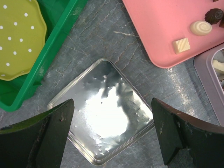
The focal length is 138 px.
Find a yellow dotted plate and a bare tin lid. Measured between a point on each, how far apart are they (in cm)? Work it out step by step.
Yellow dotted plate: at (17, 38), depth ≈ 29.0 cm
Bare tin lid: at (105, 147), depth ≈ 31.5 cm
Gap in the image plane ≈ 30.6 cm
Depth gap = 31.5 − 29.0 = 2.5 cm
Distance = √(gap in the image plane² + depth gap²) = √(30.6² + 2.5²) = 30.7 cm
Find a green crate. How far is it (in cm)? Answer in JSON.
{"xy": [52, 55], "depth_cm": 27.8}
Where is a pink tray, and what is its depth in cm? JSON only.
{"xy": [157, 32], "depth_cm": 27.6}
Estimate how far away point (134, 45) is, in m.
0.286
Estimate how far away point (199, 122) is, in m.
0.082
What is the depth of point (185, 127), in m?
0.079
